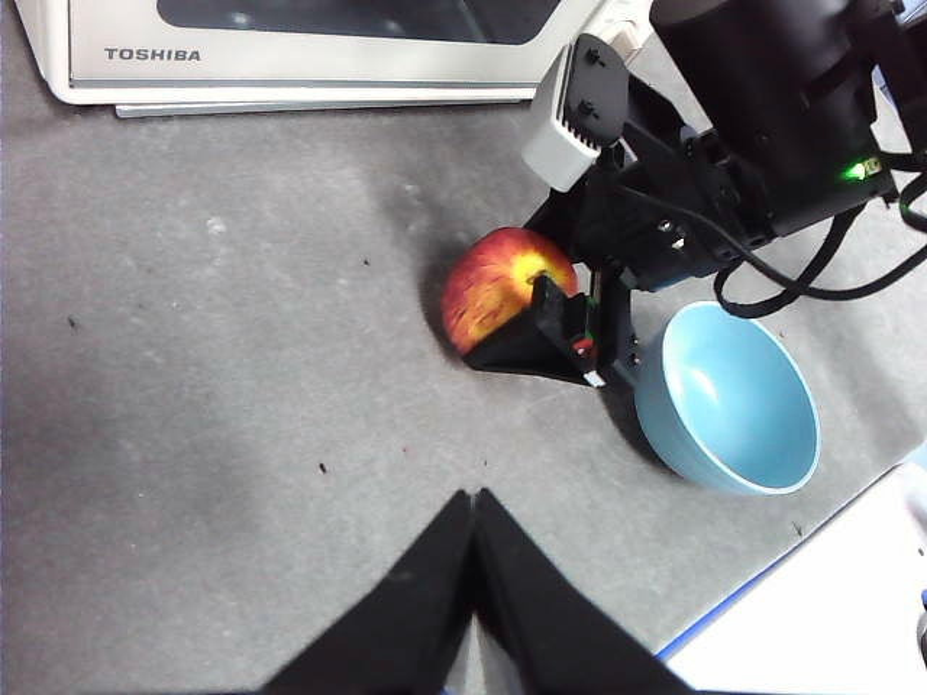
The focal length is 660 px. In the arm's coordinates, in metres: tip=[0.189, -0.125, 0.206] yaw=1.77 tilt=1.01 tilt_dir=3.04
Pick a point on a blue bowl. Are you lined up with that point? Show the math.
Blue bowl: at (722, 398)
Where the gripper would land if lowered vertically: (281, 661)
Gap right in the picture ≈ 0.263 m
Gap up in the picture ≈ 0.172 m
Picture right, in the arm's axes = (cos(yaw), sin(yaw)) = (cos(1.77), sin(1.77)) = (-0.198, 0.980)
Picture up, in the arm's axes = (-sin(yaw), cos(yaw)) = (-0.980, -0.198)
Move = gap right × picture right + gap up × picture up = 0.263 × (-0.198, 0.980) + 0.172 × (-0.980, -0.198) = (-0.221, 0.224) m
New position = tip + move = (0.189, -0.125) + (-0.221, 0.224) = (-0.032, 0.099) m
Length of the move = √((-0.221)² + 0.224²) = 0.315 m
Lined up (within 0.02 m)? 0.315 ≥ 0.02, so no
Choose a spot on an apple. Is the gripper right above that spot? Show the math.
Apple: at (490, 283)
Where the gripper would land if lowered vertically: (281, 661)
Gap right in the picture ≈ 0.065 m
Gap up in the picture ≈ 0.167 m
Picture right, in the arm's axes = (cos(yaw), sin(yaw)) = (cos(1.77), sin(1.77)) = (-0.198, 0.980)
Picture up, in the arm's axes = (-sin(yaw), cos(yaw)) = (-0.980, -0.198)
Move = gap right × picture right + gap up × picture up = 0.065 × (-0.198, 0.980) + 0.167 × (-0.980, -0.198) = (-0.177, 0.031) m
New position = tip + move = (0.189, -0.125) + (-0.177, 0.031) = (0.012, -0.094) m
Length of the move = √((-0.177)² + 0.031²) = 0.180 m
Lined up (within 0.02 m)? 0.180 ≥ 0.02, so no
